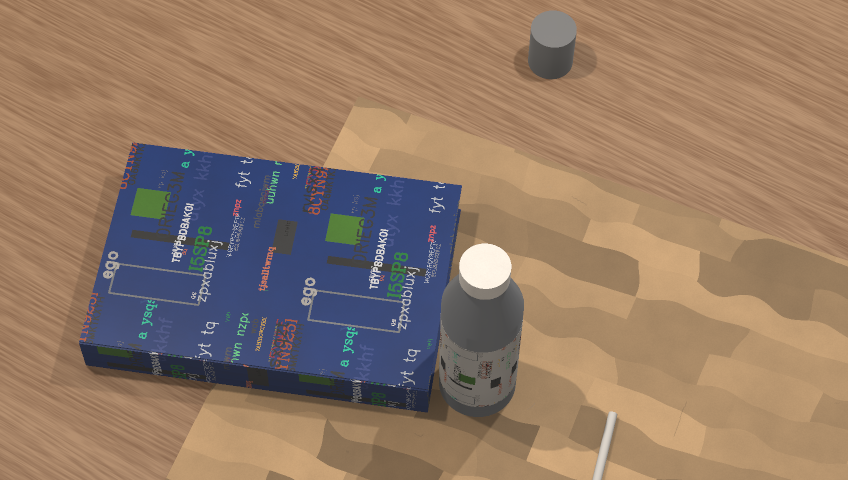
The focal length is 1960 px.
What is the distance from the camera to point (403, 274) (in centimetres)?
126.0

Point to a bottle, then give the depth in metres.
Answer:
[480, 333], 1.150 metres

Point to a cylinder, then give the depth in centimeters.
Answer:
(552, 44), 134.7 centimeters

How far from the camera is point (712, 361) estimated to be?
1266mm

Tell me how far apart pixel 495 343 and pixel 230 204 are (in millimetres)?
228

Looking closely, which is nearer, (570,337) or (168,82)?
(570,337)

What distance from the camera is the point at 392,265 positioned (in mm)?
1264

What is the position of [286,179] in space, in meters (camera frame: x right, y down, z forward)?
(-0.091, -0.040, 1.296)

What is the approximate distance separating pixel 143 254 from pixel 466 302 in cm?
24.3

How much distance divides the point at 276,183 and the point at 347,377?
15.1 cm

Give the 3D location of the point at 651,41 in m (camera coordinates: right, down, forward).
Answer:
(0.162, -0.141, 1.396)

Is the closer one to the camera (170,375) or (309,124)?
(170,375)

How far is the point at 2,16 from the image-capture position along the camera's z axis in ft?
4.60

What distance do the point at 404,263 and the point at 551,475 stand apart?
6.53 inches

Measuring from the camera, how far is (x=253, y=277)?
4.129 feet

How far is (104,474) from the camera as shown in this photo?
1225mm

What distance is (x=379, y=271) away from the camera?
1.26 meters

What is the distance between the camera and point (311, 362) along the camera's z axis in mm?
1228

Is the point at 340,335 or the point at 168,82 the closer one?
the point at 340,335
